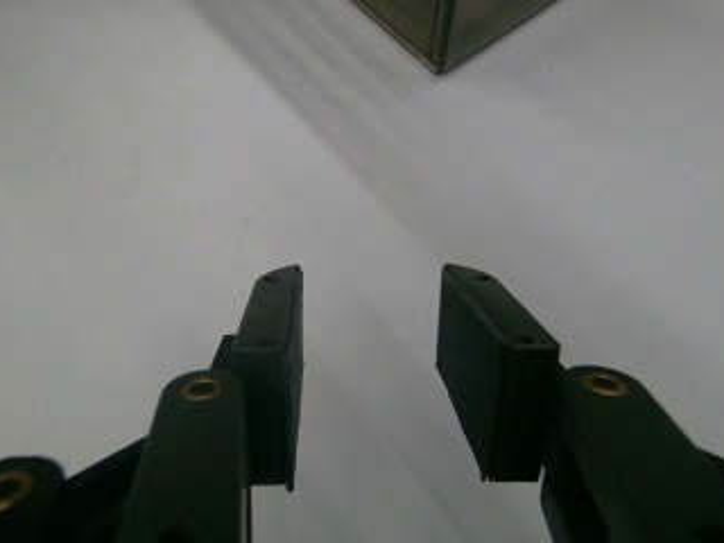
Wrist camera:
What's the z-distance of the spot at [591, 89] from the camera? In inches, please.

7.7 inches

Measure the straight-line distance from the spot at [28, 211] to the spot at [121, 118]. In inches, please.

2.0 inches

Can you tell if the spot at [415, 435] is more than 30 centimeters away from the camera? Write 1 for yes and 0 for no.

0

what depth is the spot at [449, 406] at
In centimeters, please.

15.0 centimeters

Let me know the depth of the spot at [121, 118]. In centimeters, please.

19.3 centimeters

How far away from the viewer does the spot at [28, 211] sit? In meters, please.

0.177 meters

